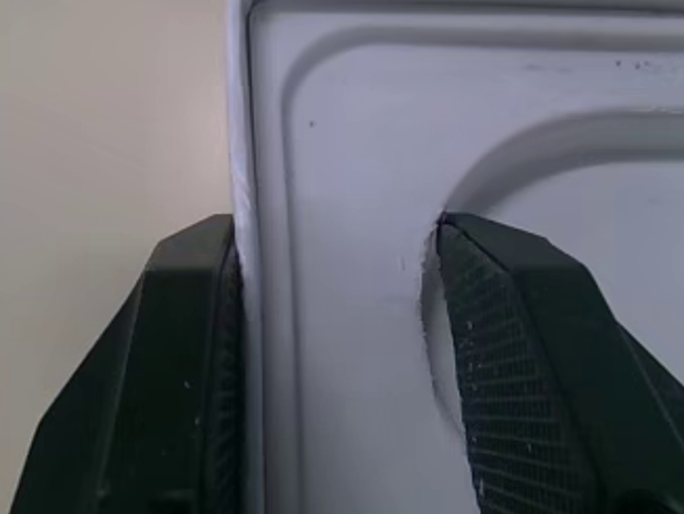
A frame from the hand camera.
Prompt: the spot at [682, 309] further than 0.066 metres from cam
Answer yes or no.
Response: Yes

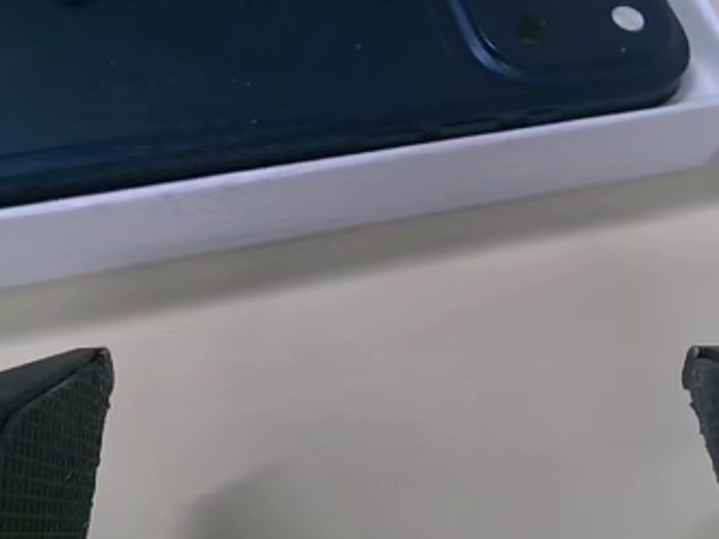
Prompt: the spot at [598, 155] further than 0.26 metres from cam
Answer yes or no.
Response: No

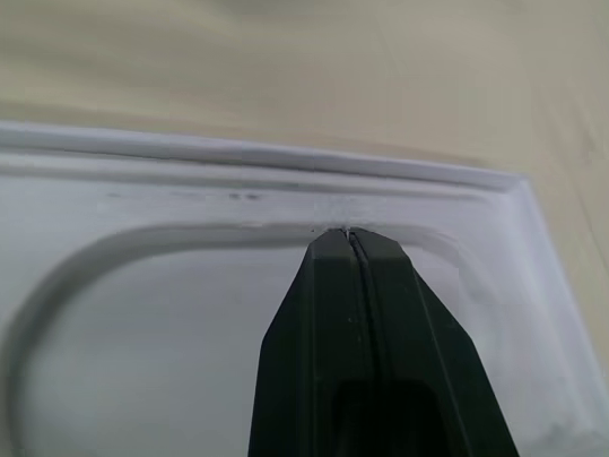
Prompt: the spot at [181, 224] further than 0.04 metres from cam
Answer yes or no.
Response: Yes

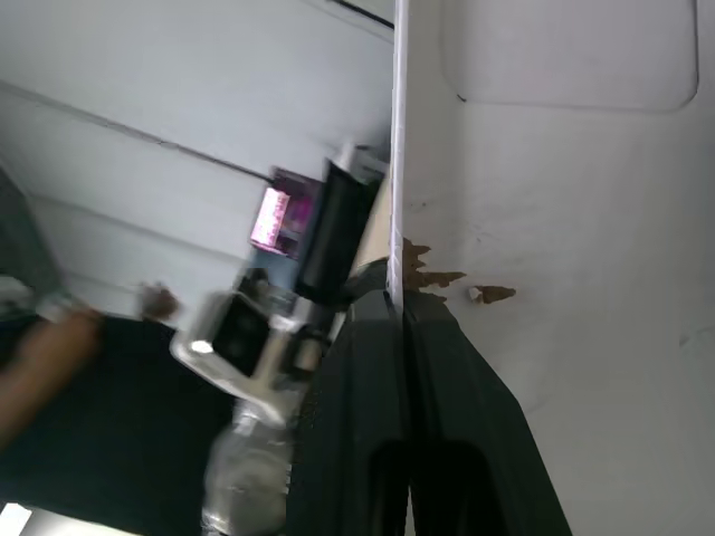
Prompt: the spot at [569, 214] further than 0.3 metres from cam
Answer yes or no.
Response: No

